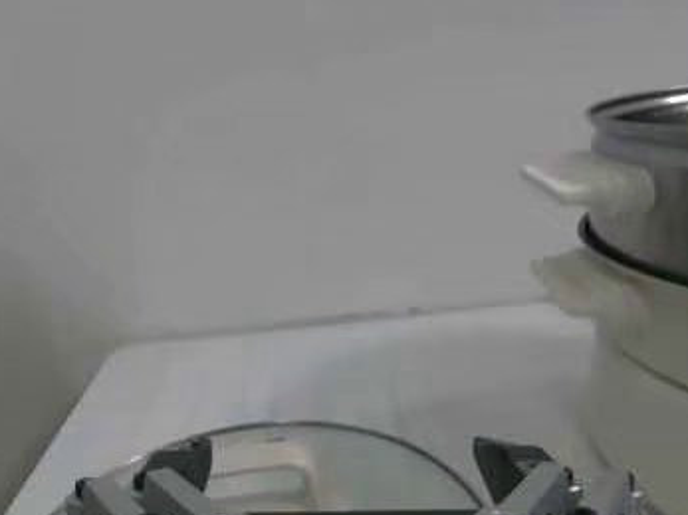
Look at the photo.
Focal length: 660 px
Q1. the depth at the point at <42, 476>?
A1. Somewhere near 18.0 inches.

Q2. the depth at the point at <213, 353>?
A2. Somewhere near 25.5 inches.

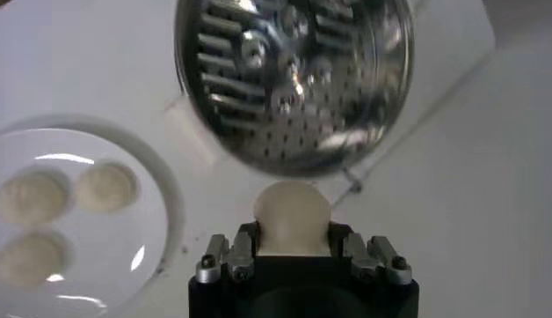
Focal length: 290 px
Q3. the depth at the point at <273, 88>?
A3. Somewhere near 16.1 inches.

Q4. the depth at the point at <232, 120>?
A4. Somewhere near 15.5 inches.

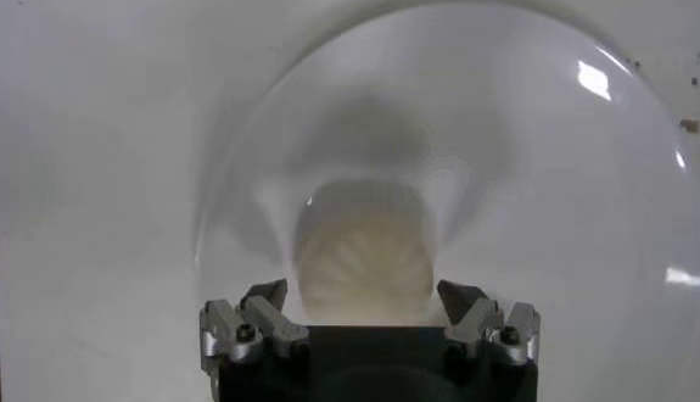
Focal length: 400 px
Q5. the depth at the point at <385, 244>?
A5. Somewhere near 10.4 inches.

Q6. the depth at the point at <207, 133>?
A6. Somewhere near 9.6 inches.

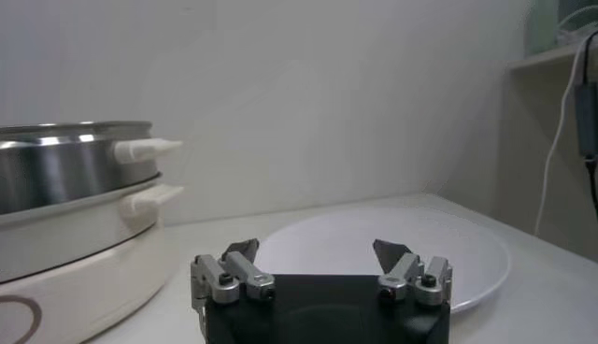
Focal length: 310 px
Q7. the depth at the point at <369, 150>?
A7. Somewhere near 29.7 inches.

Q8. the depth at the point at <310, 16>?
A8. Somewhere near 26.8 inches.

